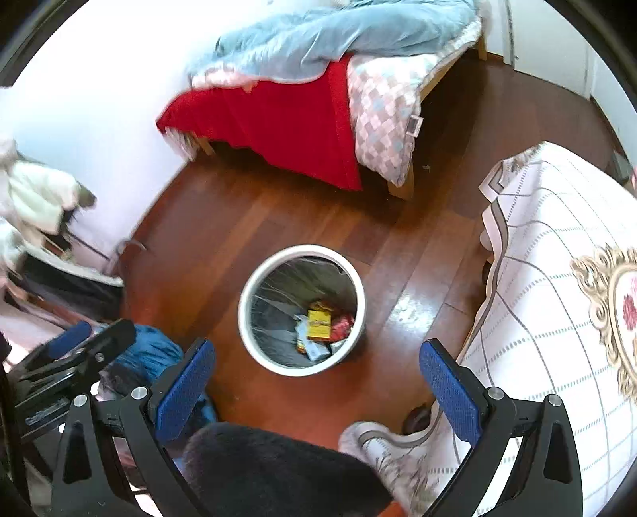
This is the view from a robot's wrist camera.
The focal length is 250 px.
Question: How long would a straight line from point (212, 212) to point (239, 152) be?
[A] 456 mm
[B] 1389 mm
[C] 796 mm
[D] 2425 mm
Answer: A

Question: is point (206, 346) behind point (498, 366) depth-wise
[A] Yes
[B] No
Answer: B

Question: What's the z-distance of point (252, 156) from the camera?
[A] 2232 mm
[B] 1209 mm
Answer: B

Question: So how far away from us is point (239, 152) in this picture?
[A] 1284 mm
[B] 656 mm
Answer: A

